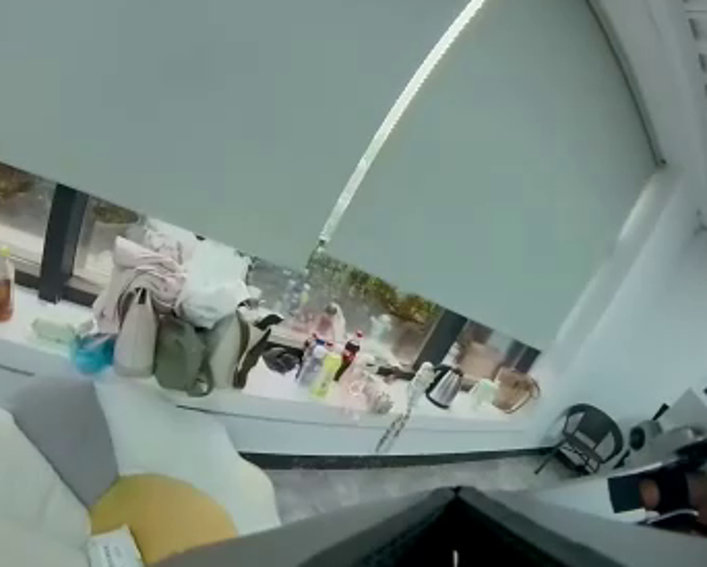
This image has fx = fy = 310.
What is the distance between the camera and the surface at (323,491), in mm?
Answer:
I'd say 1196 millimeters.
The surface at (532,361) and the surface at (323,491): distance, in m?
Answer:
~1.674 meters
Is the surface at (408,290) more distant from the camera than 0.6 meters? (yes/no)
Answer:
Yes.
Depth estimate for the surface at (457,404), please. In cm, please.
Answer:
Roughly 162.5 centimeters.
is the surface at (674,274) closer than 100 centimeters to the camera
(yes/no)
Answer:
No.
